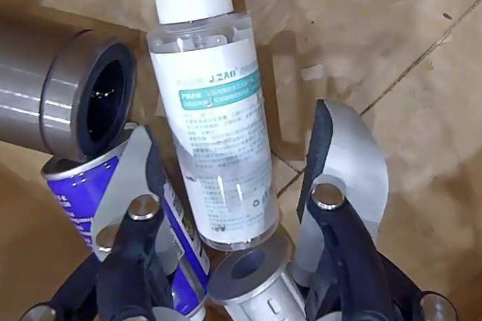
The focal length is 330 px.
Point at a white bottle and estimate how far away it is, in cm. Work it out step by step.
Location: (203, 56)
Edge pixels: (154, 73), (256, 58)
Span in the image = √((256 - 154)² + (73 - 58)²) = 103 px
Real span ≈ 3.5 cm
Distance from the camera = focal length · real span / span in the image = 330 · 3.5 / 103 = 11.2 cm
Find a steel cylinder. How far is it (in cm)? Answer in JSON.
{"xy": [29, 82], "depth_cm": 11.3}
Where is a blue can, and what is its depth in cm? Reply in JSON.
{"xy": [78, 187], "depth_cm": 12.5}
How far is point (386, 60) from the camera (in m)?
0.137
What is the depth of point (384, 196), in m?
0.090
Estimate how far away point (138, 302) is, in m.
0.065
